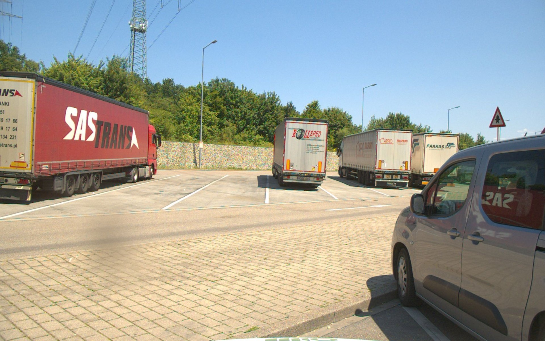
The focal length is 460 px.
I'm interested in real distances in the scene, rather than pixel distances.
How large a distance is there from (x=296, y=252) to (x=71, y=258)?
3.40 meters

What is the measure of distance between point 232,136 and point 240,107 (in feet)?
14.8

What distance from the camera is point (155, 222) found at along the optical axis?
38.9ft

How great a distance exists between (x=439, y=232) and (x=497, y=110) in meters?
14.6

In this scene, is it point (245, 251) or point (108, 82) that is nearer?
point (245, 251)

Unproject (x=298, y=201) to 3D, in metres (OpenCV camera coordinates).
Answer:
(0.95, 1.42, 20.24)

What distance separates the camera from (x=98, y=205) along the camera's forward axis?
15.9 m

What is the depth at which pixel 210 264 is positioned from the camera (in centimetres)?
655

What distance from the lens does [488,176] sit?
3695 mm

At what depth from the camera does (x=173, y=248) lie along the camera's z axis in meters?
7.52

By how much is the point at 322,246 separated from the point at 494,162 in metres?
4.74

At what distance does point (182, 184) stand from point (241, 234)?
18177 mm

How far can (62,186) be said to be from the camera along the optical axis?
55.3 feet

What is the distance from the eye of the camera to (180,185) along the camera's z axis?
25.8 m

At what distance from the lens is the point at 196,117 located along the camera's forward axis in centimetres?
5104

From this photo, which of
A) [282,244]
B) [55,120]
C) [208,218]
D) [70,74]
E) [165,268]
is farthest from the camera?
[70,74]

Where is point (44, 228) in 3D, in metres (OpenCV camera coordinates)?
(-5.38, 1.33, 10.60)

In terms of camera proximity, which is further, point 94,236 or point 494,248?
point 94,236

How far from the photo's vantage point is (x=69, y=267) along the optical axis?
6087 mm

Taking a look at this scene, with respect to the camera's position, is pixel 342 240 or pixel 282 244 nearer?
pixel 282 244

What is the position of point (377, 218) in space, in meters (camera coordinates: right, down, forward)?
(2.72, 1.31, 12.40)

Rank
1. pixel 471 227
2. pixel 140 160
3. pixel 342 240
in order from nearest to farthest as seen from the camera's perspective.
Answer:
pixel 471 227 < pixel 342 240 < pixel 140 160

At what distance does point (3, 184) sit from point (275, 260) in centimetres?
1194
